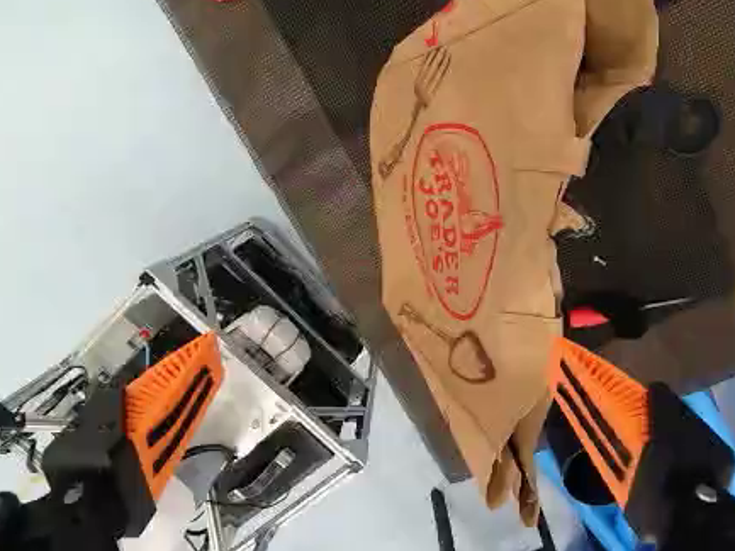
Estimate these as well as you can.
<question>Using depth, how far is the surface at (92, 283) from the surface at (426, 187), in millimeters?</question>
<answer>1332 millimeters</answer>
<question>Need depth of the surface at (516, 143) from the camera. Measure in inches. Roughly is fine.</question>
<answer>10 inches</answer>
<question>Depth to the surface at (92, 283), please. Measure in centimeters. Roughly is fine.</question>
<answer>135 centimeters</answer>
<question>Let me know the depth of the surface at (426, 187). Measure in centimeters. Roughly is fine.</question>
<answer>42 centimeters</answer>
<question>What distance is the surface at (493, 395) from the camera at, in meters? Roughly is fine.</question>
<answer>0.31 meters</answer>
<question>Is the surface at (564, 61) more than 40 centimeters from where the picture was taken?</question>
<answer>Nope</answer>
